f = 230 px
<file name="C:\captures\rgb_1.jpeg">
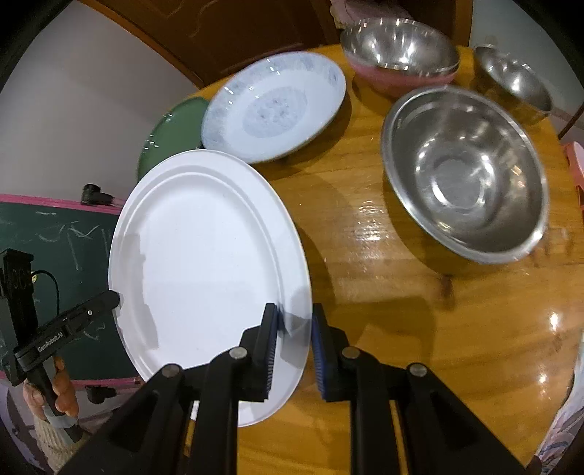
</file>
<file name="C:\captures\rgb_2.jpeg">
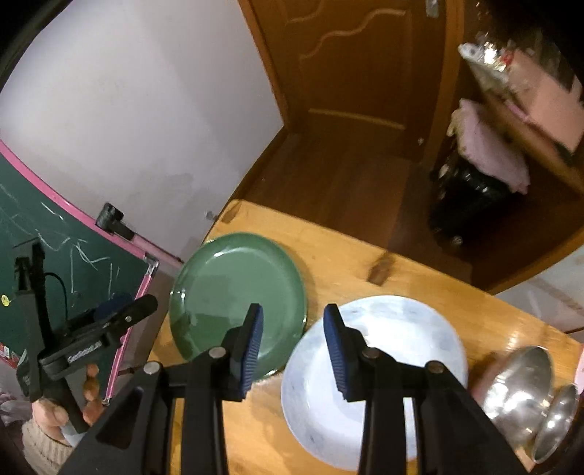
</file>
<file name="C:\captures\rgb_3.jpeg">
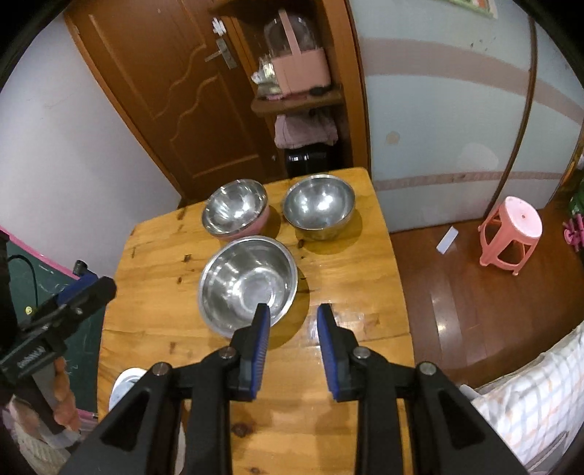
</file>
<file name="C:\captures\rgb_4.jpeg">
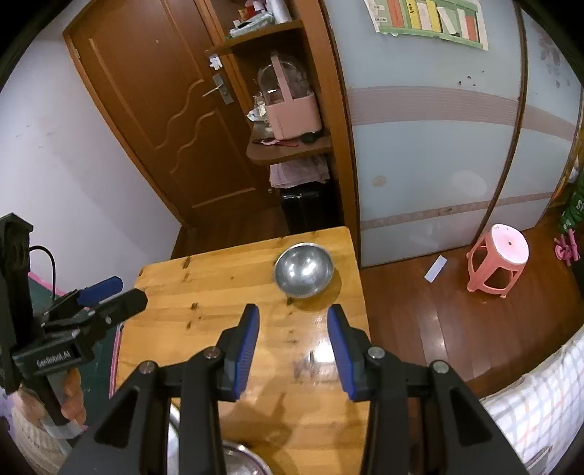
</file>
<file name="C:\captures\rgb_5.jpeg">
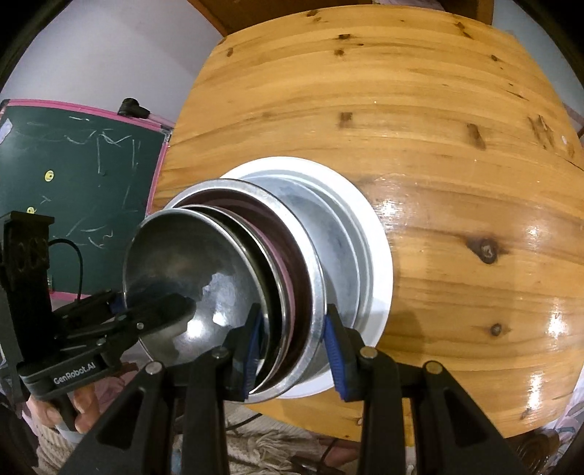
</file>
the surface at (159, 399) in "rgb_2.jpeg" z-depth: 0.05 meters.
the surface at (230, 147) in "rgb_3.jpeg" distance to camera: 1.32 meters.
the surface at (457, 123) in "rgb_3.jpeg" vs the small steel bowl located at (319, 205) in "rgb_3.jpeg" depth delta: 0.17 meters.
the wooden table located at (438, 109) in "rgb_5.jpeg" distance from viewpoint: 0.16 meters.
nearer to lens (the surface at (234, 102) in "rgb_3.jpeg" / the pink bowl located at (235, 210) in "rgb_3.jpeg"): The pink bowl located at (235, 210) in "rgb_3.jpeg".
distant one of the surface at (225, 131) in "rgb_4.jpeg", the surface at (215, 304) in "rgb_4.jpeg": The surface at (225, 131) in "rgb_4.jpeg".
